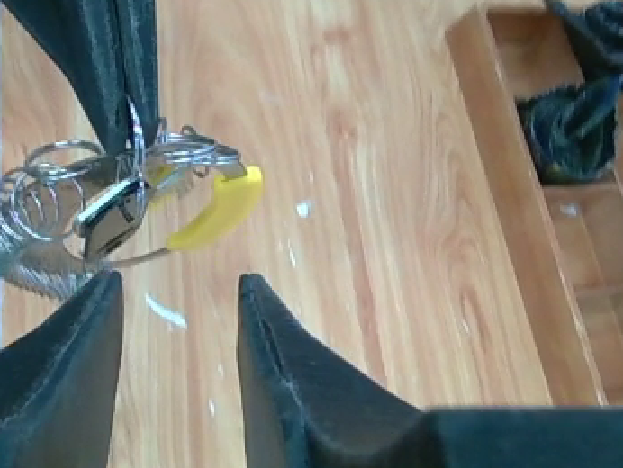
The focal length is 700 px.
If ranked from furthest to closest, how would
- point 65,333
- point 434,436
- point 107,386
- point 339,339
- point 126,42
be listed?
point 339,339
point 126,42
point 107,386
point 65,333
point 434,436

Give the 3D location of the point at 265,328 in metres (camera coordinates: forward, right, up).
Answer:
(0.111, -0.007, -0.015)

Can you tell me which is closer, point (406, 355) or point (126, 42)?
point (126, 42)

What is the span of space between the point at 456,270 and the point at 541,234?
70mm

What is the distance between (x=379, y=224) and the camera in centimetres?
57.2

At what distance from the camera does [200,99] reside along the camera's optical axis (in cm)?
53.6

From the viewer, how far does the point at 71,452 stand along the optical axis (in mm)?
94

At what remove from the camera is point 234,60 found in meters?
0.559

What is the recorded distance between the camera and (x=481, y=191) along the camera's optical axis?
2.047 feet

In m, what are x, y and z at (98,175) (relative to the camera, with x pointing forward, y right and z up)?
(0.185, -0.058, 0.016)

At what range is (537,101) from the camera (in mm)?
606

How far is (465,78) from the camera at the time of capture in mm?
642

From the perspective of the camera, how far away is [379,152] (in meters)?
0.592

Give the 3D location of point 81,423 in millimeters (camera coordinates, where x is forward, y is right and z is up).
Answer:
(101, -34, -28)

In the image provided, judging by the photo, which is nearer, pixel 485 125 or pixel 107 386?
pixel 107 386

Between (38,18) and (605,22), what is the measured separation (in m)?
0.567

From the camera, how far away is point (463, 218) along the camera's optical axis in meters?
0.607

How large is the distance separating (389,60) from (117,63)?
483 mm

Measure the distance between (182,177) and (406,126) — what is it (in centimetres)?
44.3

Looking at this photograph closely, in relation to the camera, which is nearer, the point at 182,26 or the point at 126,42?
the point at 126,42

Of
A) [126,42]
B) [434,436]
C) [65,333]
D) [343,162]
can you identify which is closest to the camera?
[434,436]

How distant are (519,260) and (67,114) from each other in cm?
38.1

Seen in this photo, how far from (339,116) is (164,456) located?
30.0 centimetres
